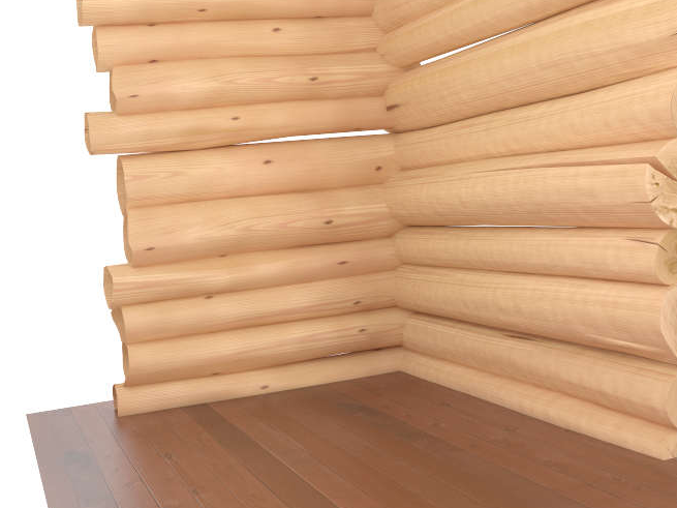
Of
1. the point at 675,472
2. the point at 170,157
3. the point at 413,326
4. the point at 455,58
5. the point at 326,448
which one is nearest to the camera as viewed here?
the point at 675,472

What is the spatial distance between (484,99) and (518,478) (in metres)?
2.63

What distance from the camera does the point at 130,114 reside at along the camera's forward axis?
685cm

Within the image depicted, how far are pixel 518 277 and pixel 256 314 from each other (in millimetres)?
2162

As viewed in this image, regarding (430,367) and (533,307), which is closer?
(533,307)

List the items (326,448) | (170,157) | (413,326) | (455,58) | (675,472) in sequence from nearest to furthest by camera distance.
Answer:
(675,472) → (326,448) → (455,58) → (170,157) → (413,326)

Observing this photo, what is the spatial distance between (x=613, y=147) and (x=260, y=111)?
3.01m

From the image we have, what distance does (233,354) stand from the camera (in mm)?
7126

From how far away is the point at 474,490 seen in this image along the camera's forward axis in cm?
461

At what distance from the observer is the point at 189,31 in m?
6.92

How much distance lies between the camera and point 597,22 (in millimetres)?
5068

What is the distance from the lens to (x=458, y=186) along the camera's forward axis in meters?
6.34

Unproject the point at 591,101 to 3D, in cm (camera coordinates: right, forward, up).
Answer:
(142, 524, 86)

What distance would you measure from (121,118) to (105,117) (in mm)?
116

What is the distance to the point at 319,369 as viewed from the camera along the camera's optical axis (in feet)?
24.4

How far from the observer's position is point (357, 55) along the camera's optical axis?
7.48 meters

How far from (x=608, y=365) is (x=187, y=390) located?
3209 millimetres

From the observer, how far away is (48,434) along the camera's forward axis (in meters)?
6.52

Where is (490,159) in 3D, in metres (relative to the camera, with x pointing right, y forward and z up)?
(1.03, 6.29, 0.64)

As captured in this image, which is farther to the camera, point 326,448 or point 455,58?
point 455,58

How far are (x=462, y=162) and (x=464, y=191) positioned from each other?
0.46m

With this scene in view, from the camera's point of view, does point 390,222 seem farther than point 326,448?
Yes

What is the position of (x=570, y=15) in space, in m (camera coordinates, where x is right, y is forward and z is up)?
(1.33, 5.35, 1.38)
